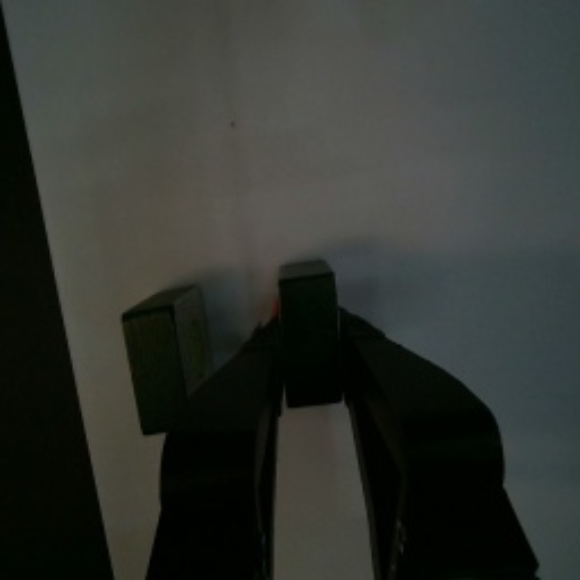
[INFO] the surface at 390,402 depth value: 8.2 cm
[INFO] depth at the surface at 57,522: 17.8 cm
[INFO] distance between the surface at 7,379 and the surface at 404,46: 21.5 cm
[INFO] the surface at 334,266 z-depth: 15.9 cm
